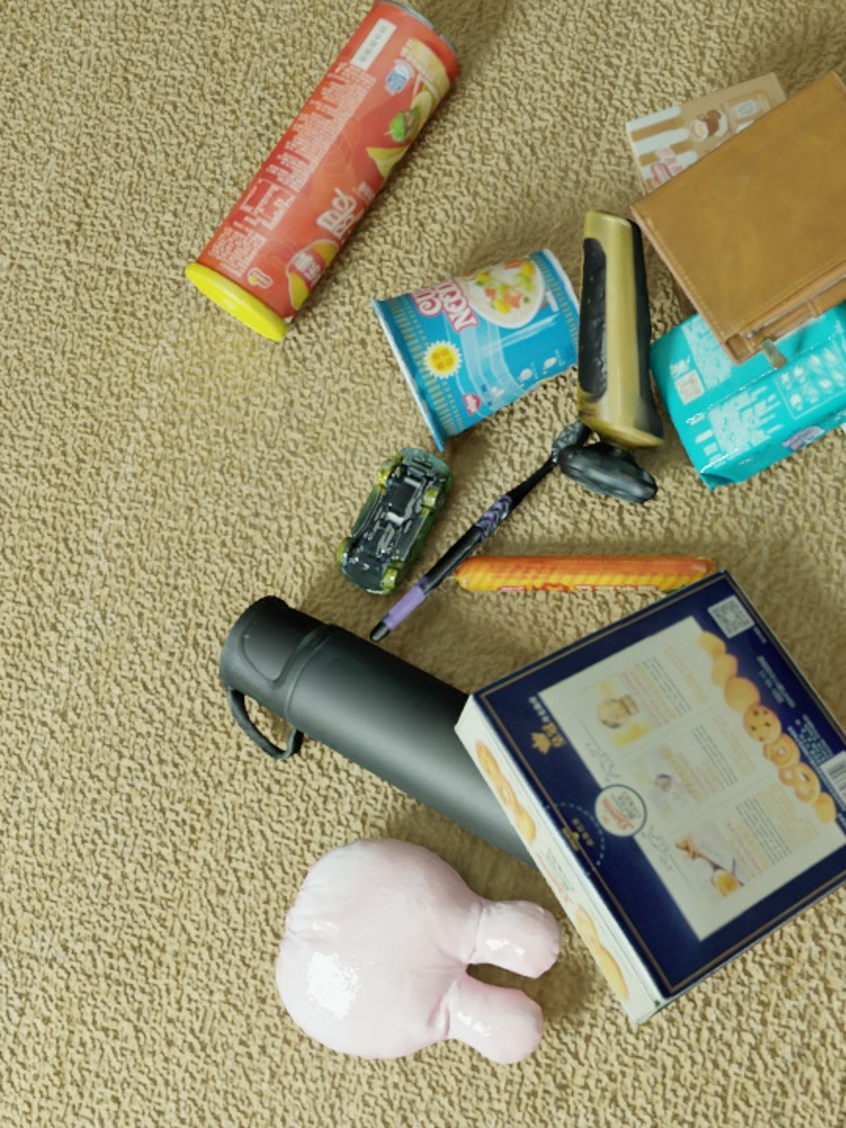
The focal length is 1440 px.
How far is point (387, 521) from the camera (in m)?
0.85
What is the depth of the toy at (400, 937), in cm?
79.9
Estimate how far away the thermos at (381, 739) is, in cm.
82.6
